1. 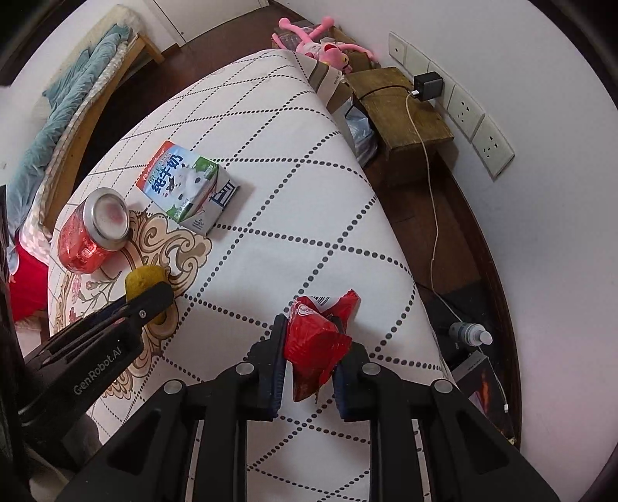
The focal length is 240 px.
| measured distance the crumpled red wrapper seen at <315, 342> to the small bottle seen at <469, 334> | 429 millimetres |
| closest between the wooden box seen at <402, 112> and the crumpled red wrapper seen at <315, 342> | the crumpled red wrapper |
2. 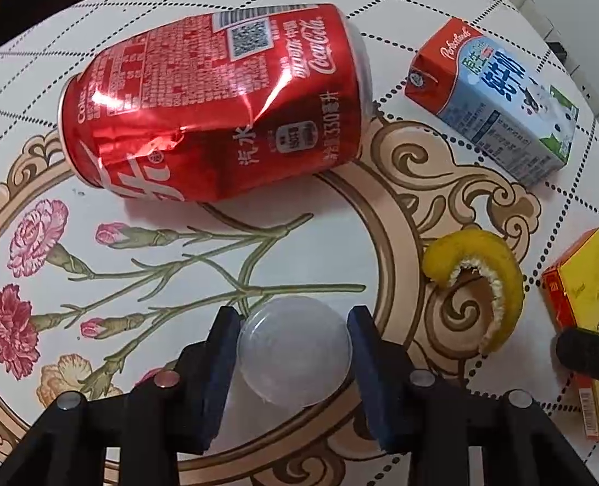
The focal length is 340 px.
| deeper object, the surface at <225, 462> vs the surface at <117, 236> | the surface at <117, 236> |
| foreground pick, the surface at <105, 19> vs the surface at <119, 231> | the surface at <119, 231> |
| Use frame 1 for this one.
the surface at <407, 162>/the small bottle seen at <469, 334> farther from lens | the surface at <407, 162> |
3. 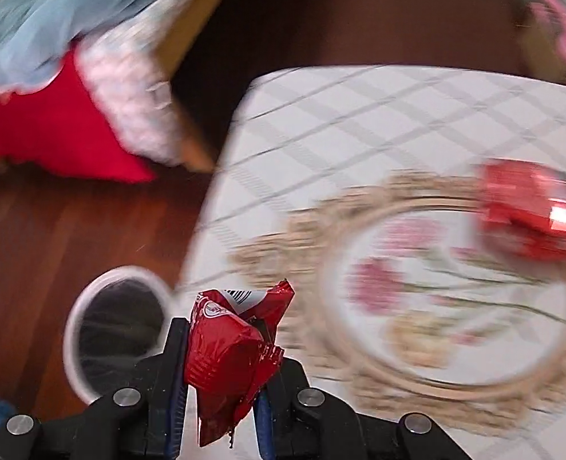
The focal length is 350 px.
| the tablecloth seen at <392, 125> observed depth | 331 millimetres |
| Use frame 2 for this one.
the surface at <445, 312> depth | 125 millimetres |
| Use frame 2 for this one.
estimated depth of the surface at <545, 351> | 120 millimetres |
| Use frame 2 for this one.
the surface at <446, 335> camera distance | 123 millimetres |
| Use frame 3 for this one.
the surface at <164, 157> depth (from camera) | 749 millimetres |
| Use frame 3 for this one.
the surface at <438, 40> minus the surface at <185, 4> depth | 304 millimetres |
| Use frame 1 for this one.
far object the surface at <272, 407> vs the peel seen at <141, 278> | the peel seen at <141, 278> |
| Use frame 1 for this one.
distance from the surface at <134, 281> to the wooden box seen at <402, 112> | 511 millimetres |
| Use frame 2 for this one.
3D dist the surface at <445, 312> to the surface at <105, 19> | 276 millimetres |
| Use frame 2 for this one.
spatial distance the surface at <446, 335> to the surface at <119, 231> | 144 millimetres |
